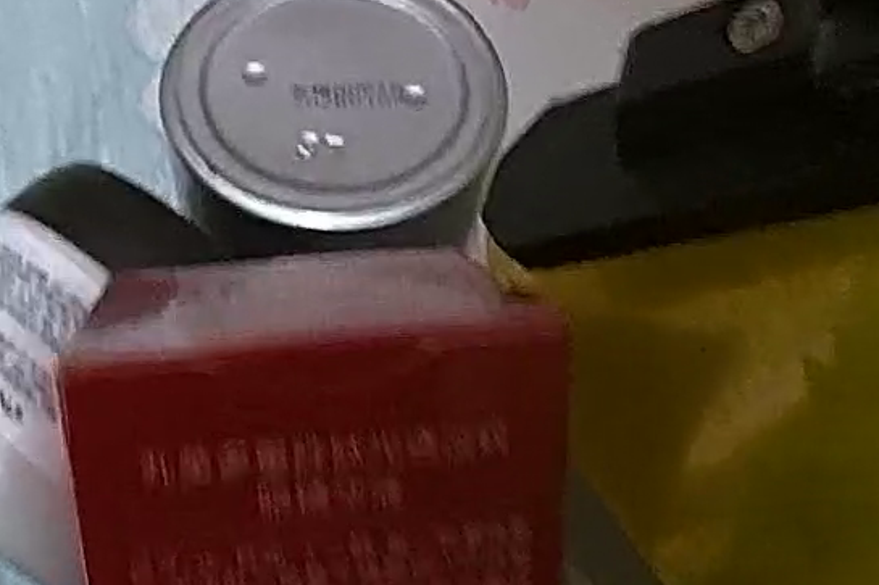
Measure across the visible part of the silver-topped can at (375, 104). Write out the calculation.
Physical size ~ 5.2 cm
Endpoints: (160, 112), (507, 100)
Size in pixels = sqrt((507 - 160)**2 + (112 - 100)**2) = 347 px
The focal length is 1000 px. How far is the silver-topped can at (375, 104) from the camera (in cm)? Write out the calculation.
Distance = focal length * physical size / size in pixels = 1000 * 5.2 / 347 = 15.0 cm
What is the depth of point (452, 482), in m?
0.08
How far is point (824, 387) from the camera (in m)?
0.09
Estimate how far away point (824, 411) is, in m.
0.09
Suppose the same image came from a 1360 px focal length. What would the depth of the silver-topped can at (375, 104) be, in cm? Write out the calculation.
Distance = focal length * physical size / size in pixels = 1360 * 5.2 / 347 = 20.4 cm
